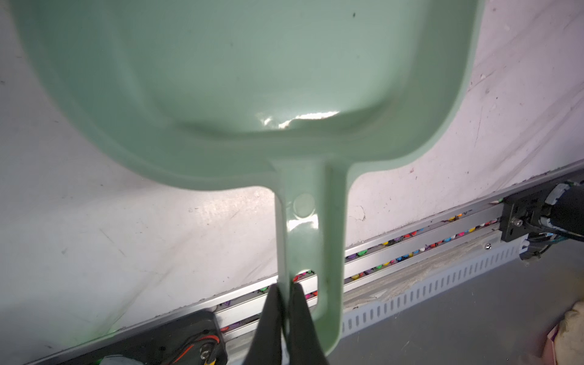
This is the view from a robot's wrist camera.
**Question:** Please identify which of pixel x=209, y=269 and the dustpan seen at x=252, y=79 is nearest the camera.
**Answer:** The dustpan seen at x=252, y=79 is closest.

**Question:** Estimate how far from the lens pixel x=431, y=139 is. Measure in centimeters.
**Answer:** Somewhere near 8.2 cm.

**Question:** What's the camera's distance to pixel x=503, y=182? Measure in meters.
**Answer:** Maybe 0.278 m.

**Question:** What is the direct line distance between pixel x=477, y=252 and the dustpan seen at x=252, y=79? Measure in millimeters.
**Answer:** About 396 mm apart.

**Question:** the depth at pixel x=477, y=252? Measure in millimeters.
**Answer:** I'd estimate 306 mm.

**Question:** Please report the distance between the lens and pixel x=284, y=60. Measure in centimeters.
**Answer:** Pixel x=284, y=60 sits about 9.0 cm away.

